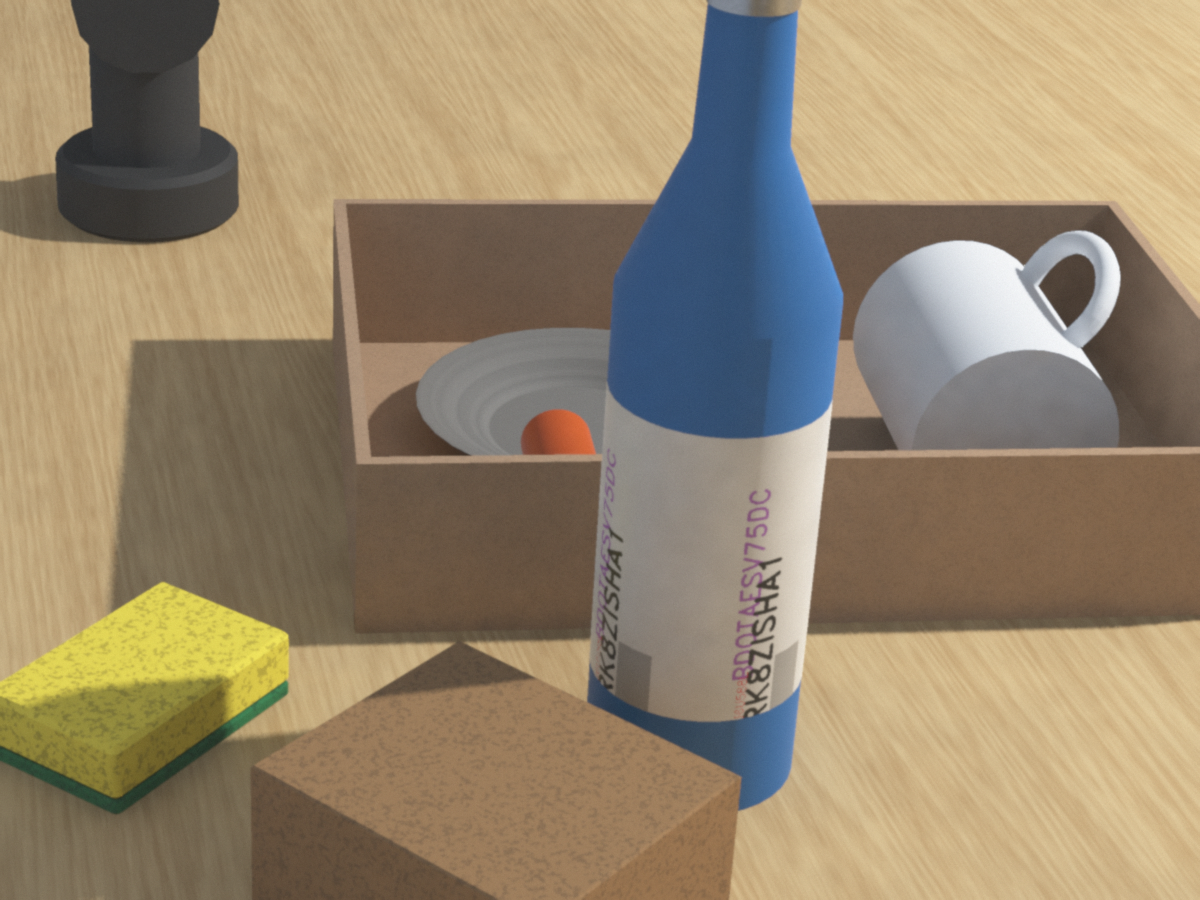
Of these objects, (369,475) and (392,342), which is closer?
(369,475)

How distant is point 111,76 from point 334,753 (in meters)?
0.586

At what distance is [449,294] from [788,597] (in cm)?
38.4

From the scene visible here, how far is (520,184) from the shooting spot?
1381mm

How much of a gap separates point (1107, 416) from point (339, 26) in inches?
29.10

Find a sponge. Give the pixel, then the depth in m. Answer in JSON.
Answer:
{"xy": [140, 696], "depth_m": 0.865}

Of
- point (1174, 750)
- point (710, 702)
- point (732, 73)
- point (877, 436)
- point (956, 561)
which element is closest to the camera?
point (732, 73)

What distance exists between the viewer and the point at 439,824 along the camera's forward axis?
2.443 ft

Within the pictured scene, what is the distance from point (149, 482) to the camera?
3.469 feet

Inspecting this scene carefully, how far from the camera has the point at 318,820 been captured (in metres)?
0.754

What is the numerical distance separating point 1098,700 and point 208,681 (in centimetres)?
33.8

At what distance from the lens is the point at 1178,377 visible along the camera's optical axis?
1111mm

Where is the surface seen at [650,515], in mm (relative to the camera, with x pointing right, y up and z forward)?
(17, -22, 819)

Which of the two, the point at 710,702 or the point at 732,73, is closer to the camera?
the point at 732,73

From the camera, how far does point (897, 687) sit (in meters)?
0.948

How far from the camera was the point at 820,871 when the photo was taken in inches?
33.22

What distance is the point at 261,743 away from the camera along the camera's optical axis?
892mm

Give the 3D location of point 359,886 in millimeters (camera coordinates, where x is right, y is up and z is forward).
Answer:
(-73, -133, 753)
